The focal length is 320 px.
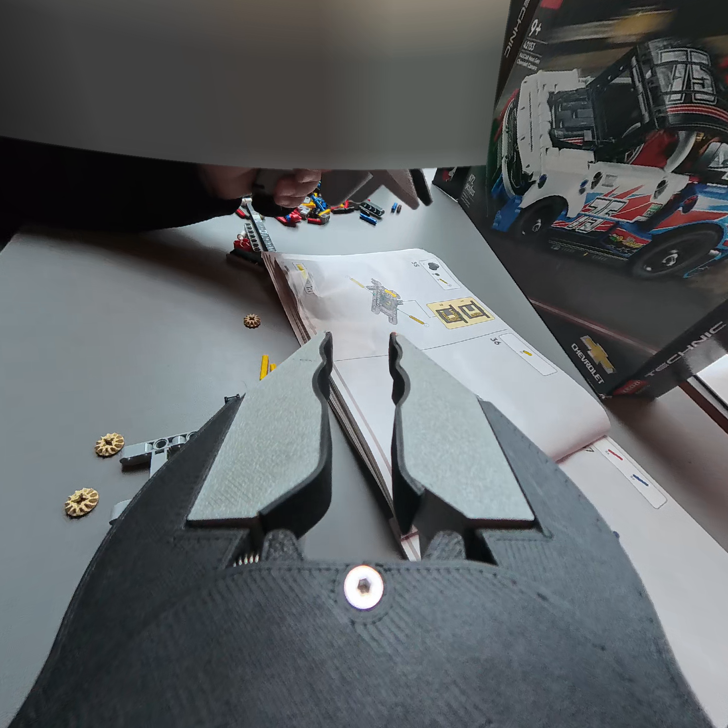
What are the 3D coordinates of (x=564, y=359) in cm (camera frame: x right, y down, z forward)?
(19.2, -0.5, 30.9)

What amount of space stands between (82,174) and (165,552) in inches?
13.68

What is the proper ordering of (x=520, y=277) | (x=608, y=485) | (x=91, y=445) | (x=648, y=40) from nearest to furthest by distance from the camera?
(x=91, y=445), (x=608, y=485), (x=648, y=40), (x=520, y=277)

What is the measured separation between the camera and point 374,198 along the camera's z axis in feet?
1.523

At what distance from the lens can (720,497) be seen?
23.6 cm

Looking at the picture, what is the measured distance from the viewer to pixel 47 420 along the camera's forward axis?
0.178 meters

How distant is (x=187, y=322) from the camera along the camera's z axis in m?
0.245

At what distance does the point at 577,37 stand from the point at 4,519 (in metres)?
0.560

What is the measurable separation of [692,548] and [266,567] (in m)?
0.278

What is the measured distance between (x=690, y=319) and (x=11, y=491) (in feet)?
1.338

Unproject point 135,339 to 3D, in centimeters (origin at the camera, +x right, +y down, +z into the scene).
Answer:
(-16.0, -1.7, 22.4)

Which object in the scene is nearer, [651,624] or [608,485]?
[651,624]

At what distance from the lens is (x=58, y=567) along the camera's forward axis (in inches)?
5.45

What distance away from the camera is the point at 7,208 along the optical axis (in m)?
0.272

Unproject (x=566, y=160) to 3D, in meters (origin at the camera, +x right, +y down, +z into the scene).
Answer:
(0.203, -0.204, 0.324)

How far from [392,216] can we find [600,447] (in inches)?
14.02

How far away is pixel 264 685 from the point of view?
0.132 feet

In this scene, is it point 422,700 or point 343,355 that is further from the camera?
point 343,355

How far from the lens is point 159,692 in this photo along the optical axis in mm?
39

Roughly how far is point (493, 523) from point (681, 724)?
30 millimetres

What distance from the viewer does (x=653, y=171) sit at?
0.249 metres

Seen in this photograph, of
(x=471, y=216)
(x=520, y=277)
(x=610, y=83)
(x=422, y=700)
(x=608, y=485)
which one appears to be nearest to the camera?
(x=422, y=700)

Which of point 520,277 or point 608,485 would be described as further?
point 520,277
